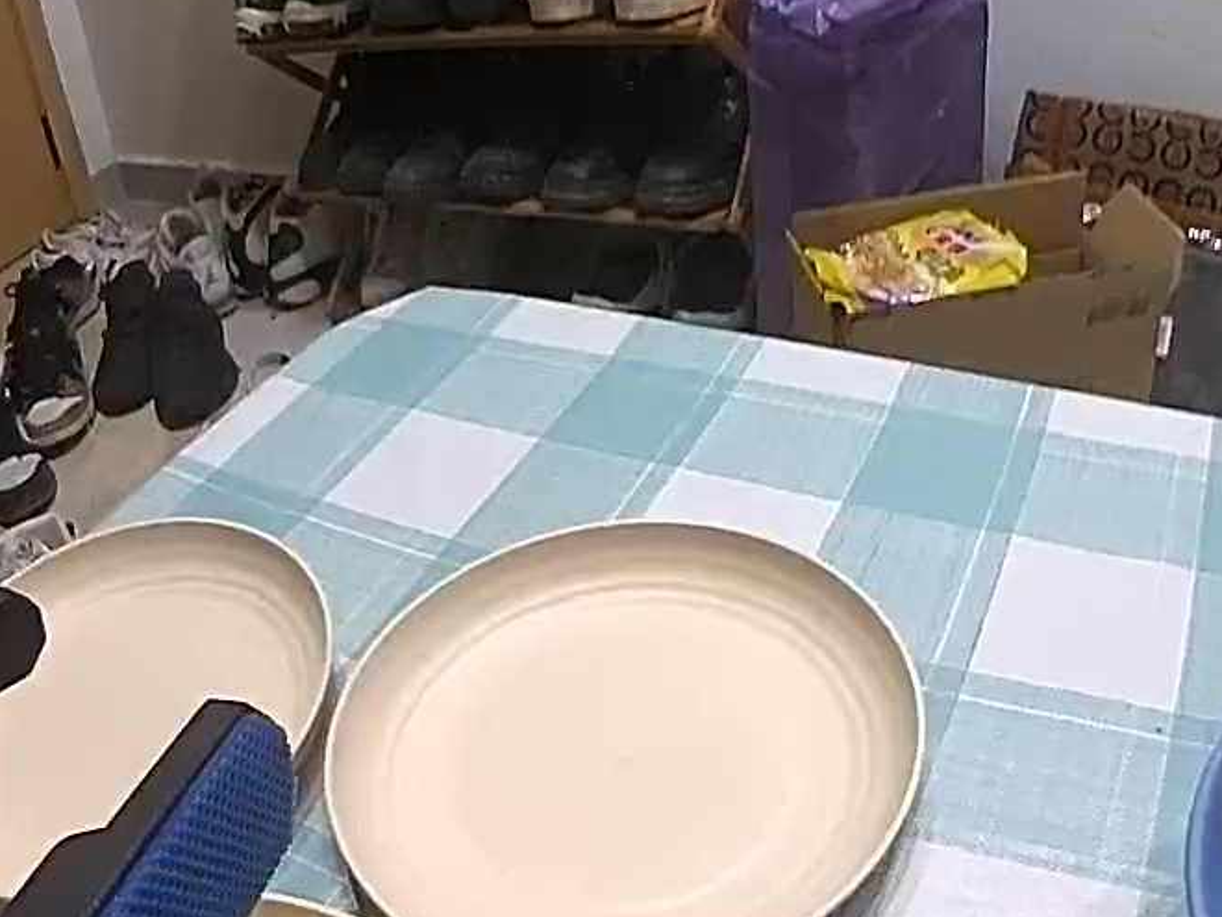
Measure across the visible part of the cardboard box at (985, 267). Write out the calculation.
Actual span ≈ 34.7 cm
Endpoints: (789, 233), (1168, 299)
Apparent span = √((1168 - 789)² + (299 - 233)²) = 385 px
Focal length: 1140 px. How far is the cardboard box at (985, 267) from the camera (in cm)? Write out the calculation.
Distance = focal length · actual span / apparent span = 1140 · 34.7 / 385 = 102.7 cm
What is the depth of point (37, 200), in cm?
186.8
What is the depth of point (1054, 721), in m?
0.374
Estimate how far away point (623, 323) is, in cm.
61.1
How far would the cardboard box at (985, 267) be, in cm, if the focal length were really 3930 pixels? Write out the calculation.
Distance = focal length · actual span / apparent span = 3930 · 34.7 / 385 = 354.2 cm
